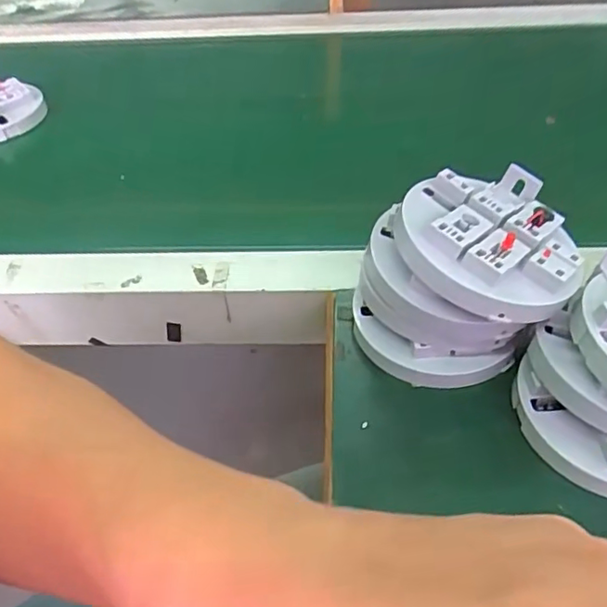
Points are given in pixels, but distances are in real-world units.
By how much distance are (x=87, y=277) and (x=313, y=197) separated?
2.669ft

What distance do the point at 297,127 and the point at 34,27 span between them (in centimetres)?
40.2

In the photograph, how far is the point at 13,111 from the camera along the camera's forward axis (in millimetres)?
567

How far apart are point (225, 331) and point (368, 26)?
0.509m

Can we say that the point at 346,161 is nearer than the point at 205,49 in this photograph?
No

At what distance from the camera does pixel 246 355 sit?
0.448 meters

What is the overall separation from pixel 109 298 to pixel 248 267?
99 mm

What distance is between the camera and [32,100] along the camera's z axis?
0.576m

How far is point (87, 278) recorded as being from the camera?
41.2 cm

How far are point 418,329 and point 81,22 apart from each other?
67.0 cm

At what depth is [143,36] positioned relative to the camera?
74.9cm

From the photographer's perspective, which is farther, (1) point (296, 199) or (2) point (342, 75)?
(1) point (296, 199)

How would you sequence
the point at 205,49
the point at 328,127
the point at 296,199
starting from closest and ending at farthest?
1. the point at 205,49
2. the point at 328,127
3. the point at 296,199

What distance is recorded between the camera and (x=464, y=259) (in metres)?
0.301

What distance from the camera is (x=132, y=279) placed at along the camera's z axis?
1.344 feet

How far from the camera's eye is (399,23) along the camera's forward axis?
75.5cm

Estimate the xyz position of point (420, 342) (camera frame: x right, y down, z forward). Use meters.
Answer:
(0.067, 0.022, 0.333)

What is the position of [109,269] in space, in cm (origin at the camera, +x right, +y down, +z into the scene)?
(-13.9, -2.4, 41.9)

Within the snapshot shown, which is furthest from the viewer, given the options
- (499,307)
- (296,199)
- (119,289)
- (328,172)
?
(296,199)

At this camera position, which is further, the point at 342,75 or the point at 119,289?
the point at 342,75

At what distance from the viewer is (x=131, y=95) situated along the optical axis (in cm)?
88.4

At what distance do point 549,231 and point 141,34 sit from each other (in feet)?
2.034

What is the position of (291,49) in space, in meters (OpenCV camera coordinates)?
(-0.015, -0.326, 0.754)
